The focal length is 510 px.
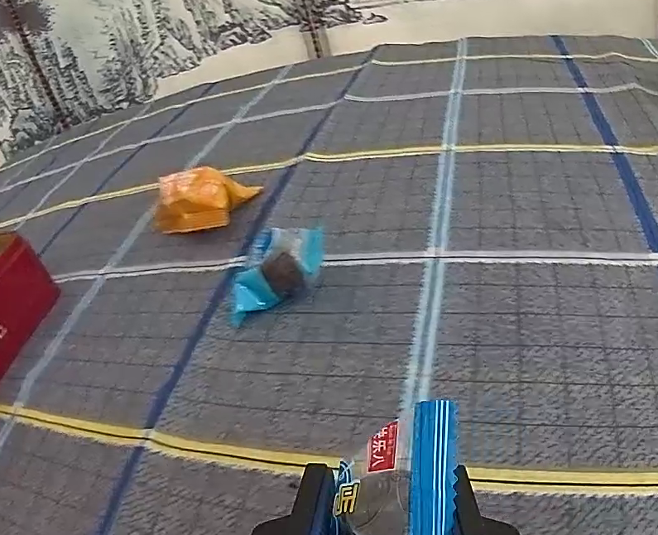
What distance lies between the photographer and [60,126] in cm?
85.3

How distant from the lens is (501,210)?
24.5 cm

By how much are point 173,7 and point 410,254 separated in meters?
0.68

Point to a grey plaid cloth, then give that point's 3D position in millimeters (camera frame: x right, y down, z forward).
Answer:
(629,366), at (105, 32, 154)

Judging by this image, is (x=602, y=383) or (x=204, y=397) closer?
(x=602, y=383)

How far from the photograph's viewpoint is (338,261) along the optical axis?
24.5 cm

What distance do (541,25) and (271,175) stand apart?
0.48 meters

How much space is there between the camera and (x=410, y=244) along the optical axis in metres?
0.24

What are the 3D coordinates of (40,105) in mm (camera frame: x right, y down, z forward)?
(-548, -324, 824)

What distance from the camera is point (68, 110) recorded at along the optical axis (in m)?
0.83

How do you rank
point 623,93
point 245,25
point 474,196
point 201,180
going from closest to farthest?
point 474,196
point 201,180
point 623,93
point 245,25

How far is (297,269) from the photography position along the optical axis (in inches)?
8.23

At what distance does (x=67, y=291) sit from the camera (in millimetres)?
306

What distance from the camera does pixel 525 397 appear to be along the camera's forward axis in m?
0.16

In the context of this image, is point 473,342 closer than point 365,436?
No

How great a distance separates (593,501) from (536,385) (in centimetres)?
4.7

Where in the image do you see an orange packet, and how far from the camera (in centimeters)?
(199, 198), 28.3 centimeters

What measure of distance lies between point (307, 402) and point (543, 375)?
0.09m

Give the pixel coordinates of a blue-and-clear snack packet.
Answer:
(426, 498)

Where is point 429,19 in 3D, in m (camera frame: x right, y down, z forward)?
(0.127, -0.348, 0.637)

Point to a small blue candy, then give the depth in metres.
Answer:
[277,275], 0.214 metres
